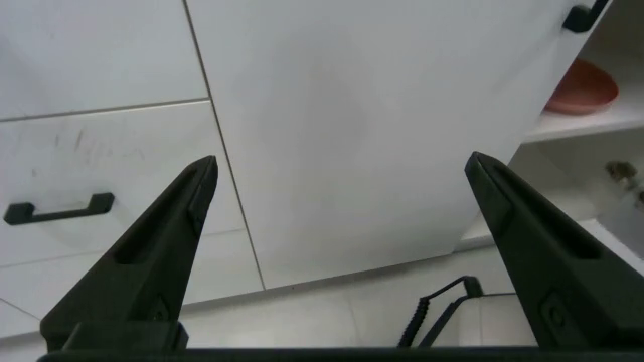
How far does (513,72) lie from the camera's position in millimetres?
359

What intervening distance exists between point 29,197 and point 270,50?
0.31 m

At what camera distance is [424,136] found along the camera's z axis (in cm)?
40.1

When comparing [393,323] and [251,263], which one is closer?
[251,263]

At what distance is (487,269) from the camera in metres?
0.78

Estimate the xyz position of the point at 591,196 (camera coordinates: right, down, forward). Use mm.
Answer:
(615, 19, 756)

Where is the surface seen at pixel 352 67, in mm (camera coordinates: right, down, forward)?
(29, -112, 310)

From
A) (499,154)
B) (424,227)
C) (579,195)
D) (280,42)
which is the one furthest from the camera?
(579,195)

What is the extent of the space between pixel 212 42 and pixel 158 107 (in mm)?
82

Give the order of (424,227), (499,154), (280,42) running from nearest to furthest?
1. (280,42)
2. (499,154)
3. (424,227)

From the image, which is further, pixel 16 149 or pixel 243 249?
pixel 243 249

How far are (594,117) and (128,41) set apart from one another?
62.4 centimetres

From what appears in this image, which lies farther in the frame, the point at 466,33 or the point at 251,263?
the point at 251,263

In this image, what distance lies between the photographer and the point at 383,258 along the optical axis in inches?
24.79

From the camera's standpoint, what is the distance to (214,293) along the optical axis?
58.5 cm

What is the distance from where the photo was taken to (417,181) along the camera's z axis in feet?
1.54

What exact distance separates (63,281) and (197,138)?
1.140ft

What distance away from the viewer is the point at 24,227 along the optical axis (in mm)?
388

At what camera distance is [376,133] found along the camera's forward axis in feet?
1.25

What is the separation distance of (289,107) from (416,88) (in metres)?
0.13

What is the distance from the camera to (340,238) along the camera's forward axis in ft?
1.76

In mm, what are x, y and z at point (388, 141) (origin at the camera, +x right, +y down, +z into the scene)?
(80, -55, 395)

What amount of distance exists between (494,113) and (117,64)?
0.40 metres
